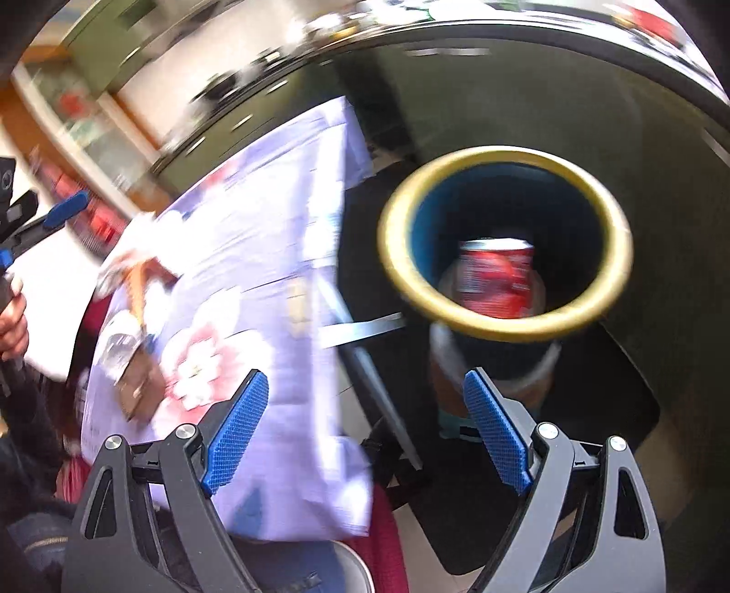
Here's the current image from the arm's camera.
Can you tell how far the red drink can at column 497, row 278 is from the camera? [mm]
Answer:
251 millimeters from the camera.
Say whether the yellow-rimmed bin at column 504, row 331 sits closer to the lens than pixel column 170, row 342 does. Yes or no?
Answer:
yes
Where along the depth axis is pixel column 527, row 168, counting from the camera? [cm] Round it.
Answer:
Maybe 25 centimeters.
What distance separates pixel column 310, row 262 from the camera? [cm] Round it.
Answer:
It's about 21 centimeters away.
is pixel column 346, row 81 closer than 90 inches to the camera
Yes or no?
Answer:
yes
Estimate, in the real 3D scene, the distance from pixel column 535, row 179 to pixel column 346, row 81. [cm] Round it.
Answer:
Just about 142 centimeters.
